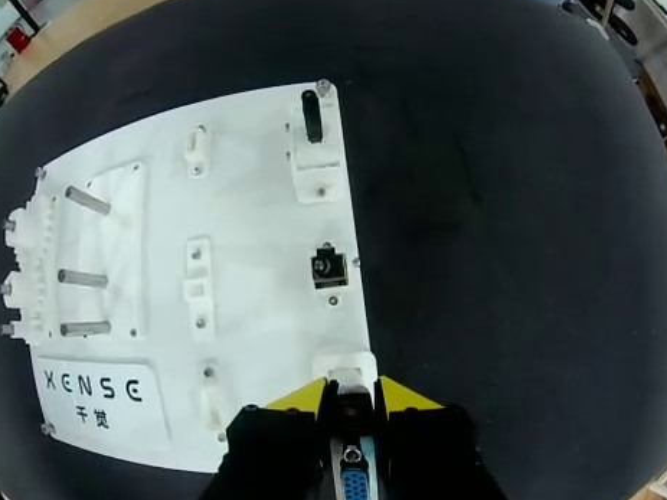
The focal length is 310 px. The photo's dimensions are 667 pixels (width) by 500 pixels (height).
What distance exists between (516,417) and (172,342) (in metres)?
0.227

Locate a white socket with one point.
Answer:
(347, 366)

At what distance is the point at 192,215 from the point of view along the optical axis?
17.5cm

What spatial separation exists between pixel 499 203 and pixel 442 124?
0.223 feet

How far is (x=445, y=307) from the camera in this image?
6.67 inches

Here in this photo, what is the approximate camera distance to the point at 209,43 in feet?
0.699

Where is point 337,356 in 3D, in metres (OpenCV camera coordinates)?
(0.002, 0.055, 0.152)

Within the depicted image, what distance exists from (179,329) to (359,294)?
0.109 m

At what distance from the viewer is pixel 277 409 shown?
0.076 metres

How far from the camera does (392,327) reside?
16.8 centimetres

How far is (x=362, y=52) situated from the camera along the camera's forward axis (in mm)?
206

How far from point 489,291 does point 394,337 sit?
0.067m

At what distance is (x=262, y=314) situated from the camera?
16.3 cm

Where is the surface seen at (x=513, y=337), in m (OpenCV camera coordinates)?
(0.114, 0.055, 0.165)

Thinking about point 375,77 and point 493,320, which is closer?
point 493,320

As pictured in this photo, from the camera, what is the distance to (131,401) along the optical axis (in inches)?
6.02

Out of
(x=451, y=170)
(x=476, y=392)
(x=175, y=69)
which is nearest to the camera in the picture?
(x=476, y=392)

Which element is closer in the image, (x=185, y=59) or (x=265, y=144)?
(x=265, y=144)

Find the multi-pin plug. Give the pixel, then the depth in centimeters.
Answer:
[356,490], 7.8 centimeters
